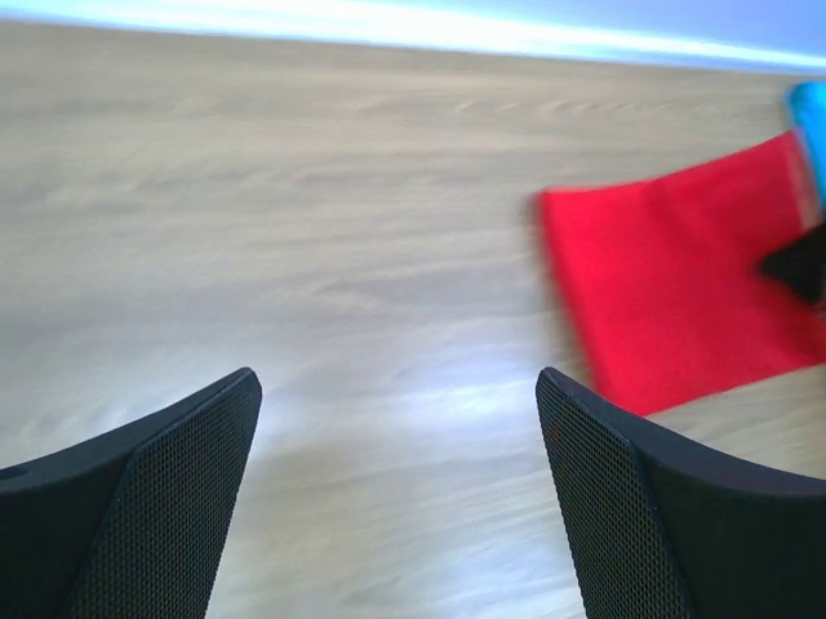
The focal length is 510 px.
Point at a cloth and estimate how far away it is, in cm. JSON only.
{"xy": [680, 321], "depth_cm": 44.3}
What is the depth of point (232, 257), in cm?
37.8
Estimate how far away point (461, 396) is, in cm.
39.7
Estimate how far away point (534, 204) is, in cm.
45.9
